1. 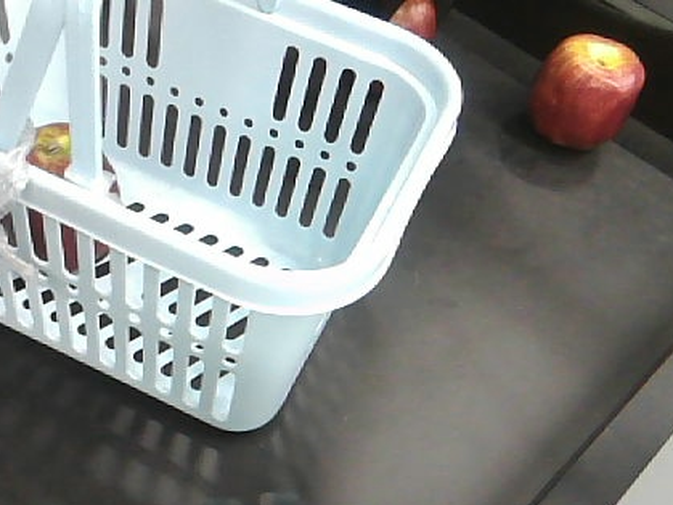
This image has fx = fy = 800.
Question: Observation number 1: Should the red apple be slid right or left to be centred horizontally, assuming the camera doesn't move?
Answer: left

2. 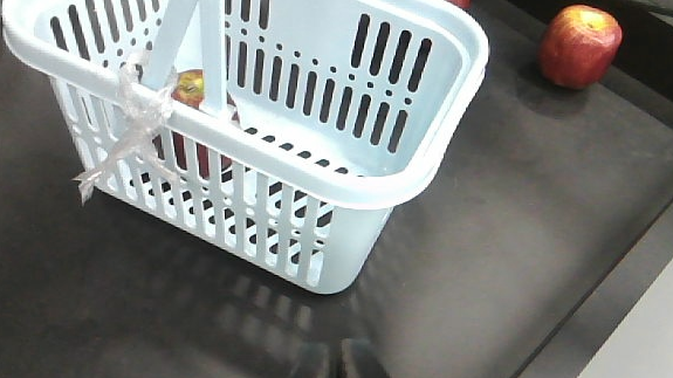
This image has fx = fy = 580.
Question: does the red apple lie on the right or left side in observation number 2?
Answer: right

